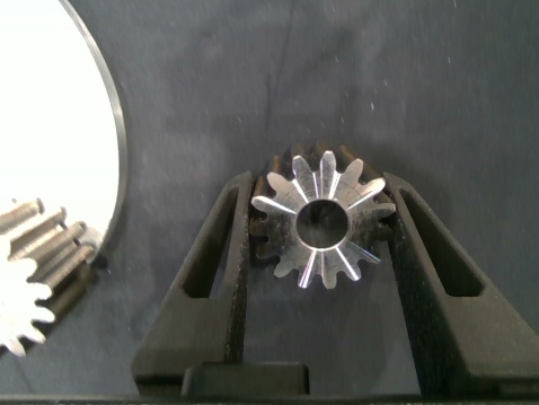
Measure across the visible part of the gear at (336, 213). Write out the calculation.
Actual size ≈ 3.3 cm
Endpoints: (266, 236), (375, 201)
Size in pixels = √((375 - 266)² + (236 - 201)²) = 114 px
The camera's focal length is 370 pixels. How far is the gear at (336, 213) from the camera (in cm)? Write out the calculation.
Depth = focal length × actual size / size in pixels = 370 × 3.3 / 114 = 10.7 cm
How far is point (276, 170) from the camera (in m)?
0.108
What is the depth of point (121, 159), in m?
0.118
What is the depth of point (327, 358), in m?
0.150
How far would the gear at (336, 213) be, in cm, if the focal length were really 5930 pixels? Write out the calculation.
Depth = focal length × actual size / size in pixels = 5930 × 3.3 / 114 = 171.7 cm
